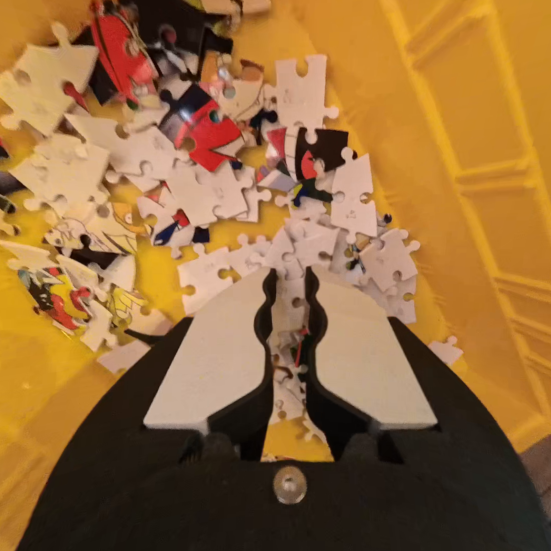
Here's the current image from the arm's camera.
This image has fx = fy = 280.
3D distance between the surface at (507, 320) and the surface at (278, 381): 4.7 inches.
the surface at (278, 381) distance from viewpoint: 6.4 inches.
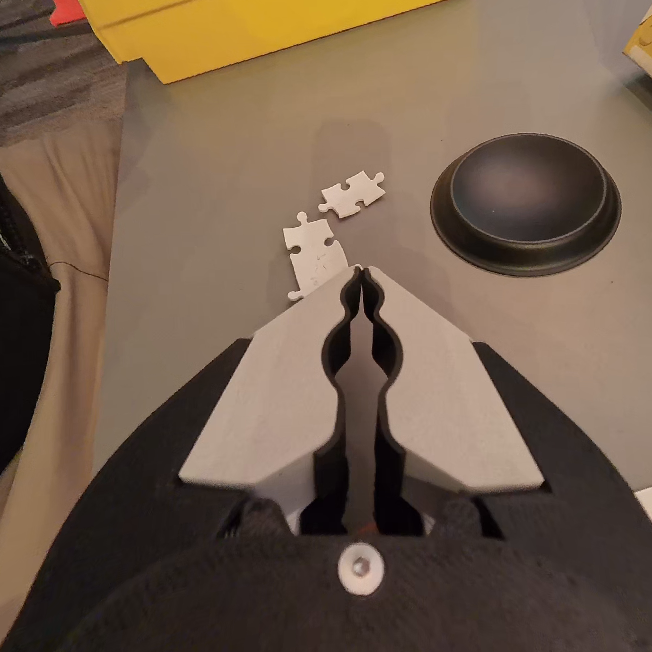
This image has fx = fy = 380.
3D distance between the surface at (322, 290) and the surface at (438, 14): 11.4 inches.
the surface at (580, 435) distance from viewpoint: 2.7 inches.
